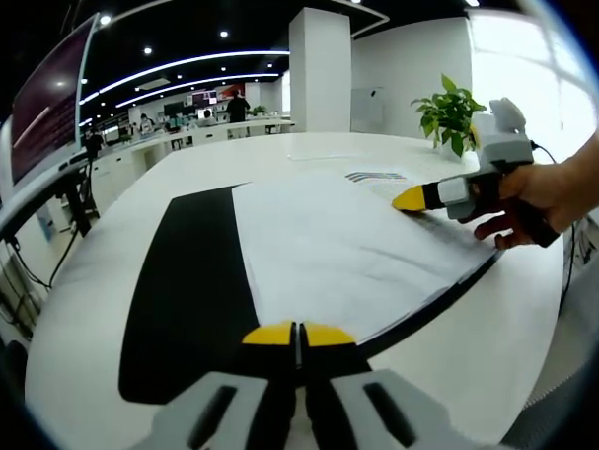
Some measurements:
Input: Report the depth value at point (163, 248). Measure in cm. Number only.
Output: 19
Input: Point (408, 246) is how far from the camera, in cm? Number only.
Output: 18
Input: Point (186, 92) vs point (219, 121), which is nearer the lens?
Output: point (219, 121)
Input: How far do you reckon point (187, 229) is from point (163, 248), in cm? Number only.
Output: 4
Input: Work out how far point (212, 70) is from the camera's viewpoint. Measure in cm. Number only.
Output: 448
